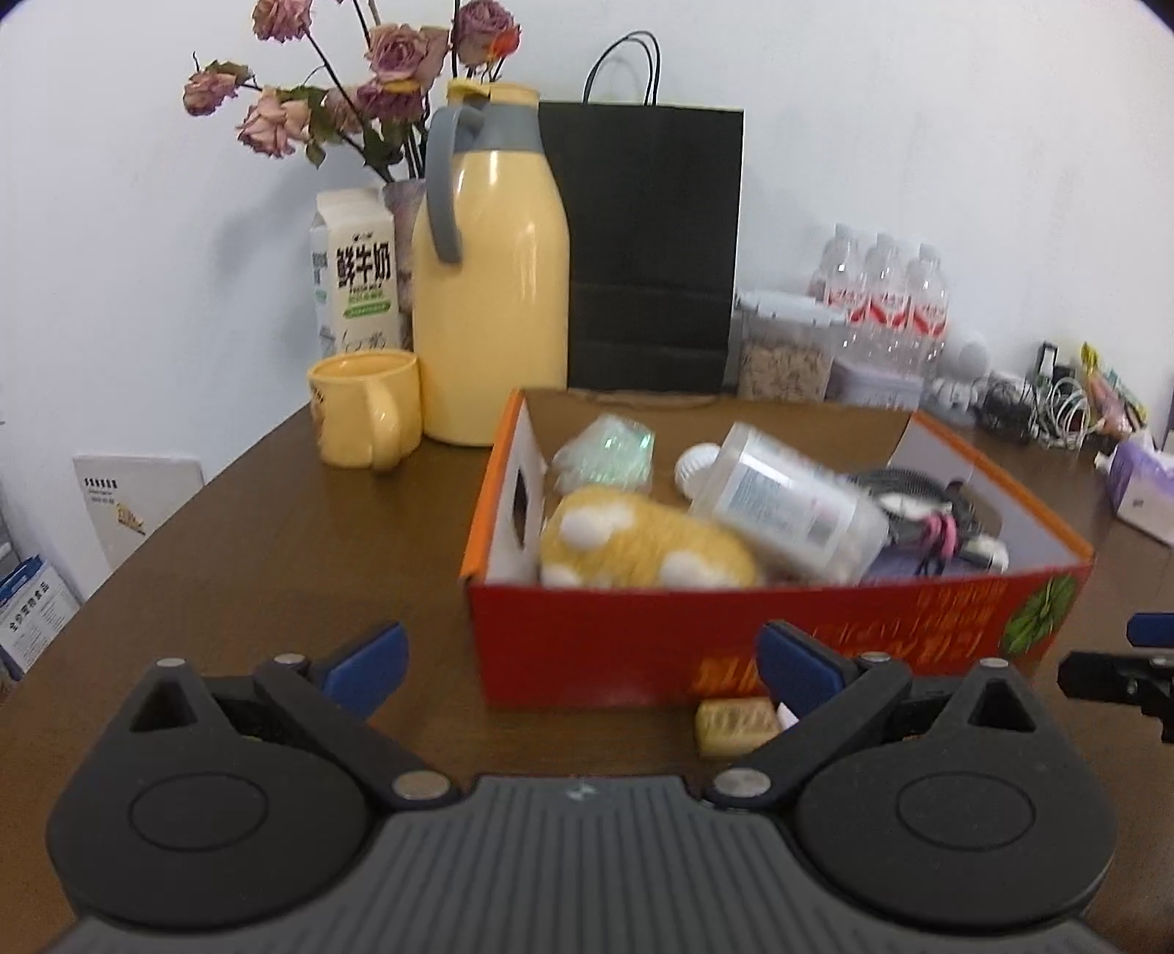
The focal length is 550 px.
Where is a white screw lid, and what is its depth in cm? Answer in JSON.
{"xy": [690, 461], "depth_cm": 36.7}
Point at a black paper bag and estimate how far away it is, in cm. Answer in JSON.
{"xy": [650, 180], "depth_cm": 48.6}
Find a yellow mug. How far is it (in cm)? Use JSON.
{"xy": [365, 395], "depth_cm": 38.9}
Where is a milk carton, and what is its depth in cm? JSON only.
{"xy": [352, 233], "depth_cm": 45.5}
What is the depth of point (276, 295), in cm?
65.2
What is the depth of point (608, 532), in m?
0.233
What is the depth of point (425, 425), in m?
0.468
